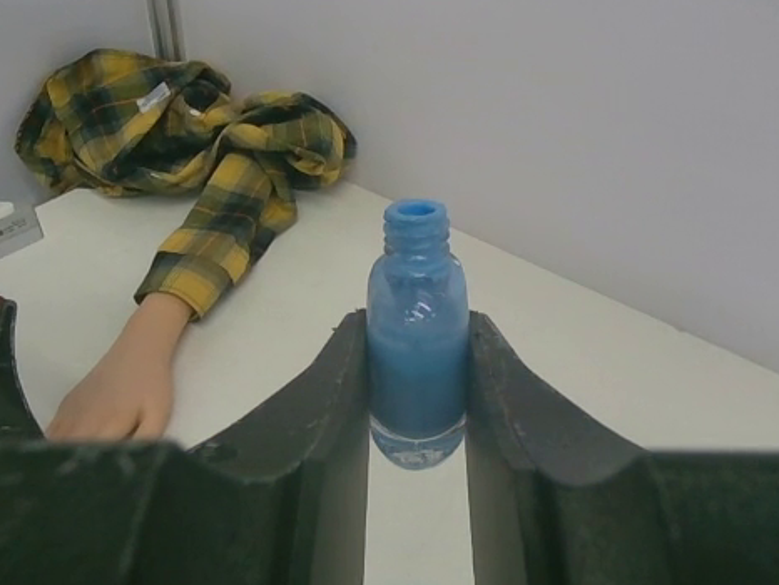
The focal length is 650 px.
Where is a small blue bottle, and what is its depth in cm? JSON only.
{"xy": [418, 300], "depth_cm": 12.2}
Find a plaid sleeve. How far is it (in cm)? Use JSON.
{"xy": [288, 144], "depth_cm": 76.1}
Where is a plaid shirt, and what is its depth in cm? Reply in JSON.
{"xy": [121, 124], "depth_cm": 78.8}
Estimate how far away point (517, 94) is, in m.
0.665
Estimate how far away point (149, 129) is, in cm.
78.2
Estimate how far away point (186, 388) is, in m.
0.576
